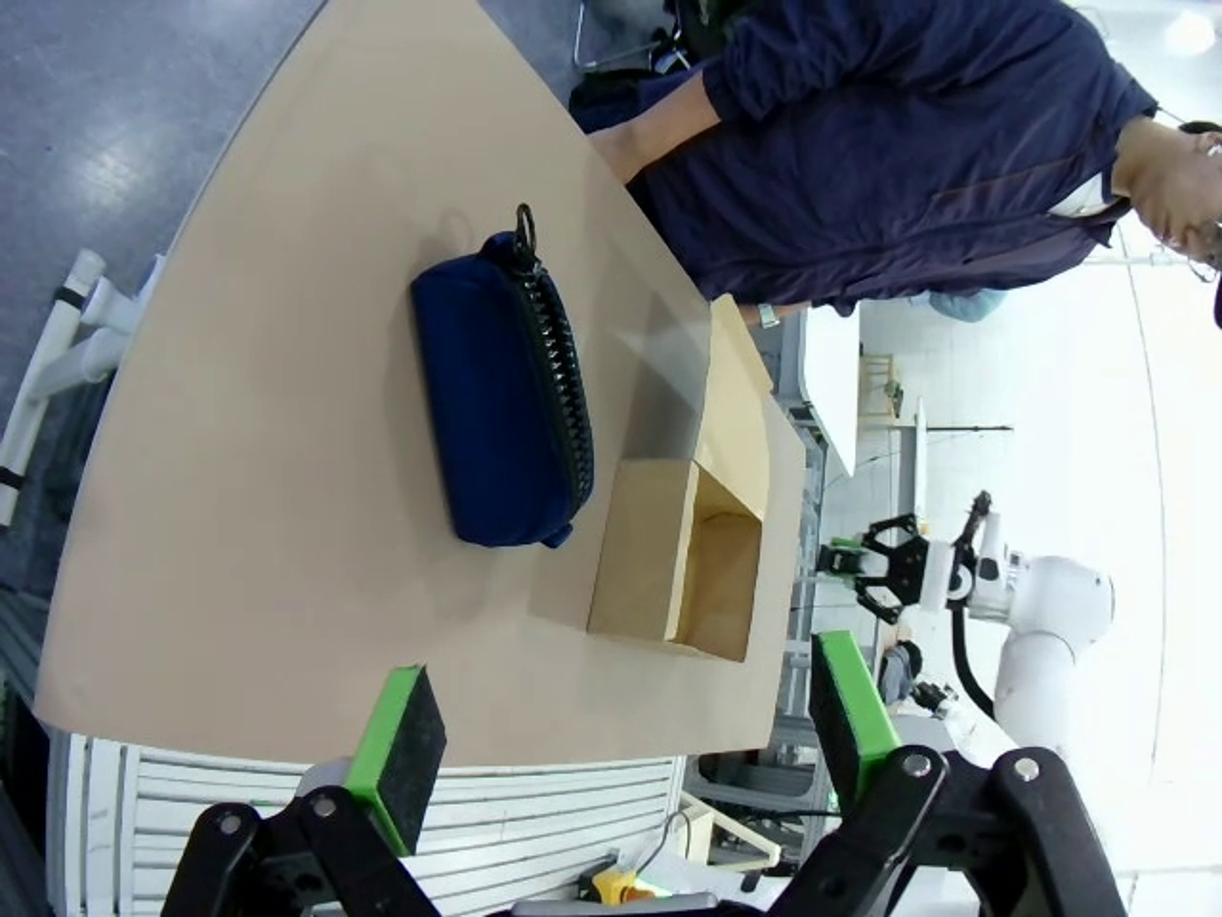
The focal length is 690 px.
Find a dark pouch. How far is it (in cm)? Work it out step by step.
Location: (499, 354)
Edge pixels: (478, 254), (533, 541)
Span in pixels = √((533 - 478)² + (541 - 254)²) = 292 px
Actual span ≈ 20.2 cm
Distance from the camera = focal length · actual span / span in pixels = 690 · 20.2 / 292 = 47.7 cm
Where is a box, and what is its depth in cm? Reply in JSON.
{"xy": [684, 520], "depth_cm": 66.0}
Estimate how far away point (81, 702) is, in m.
0.26
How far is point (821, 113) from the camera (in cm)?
72.1
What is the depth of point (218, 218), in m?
0.33
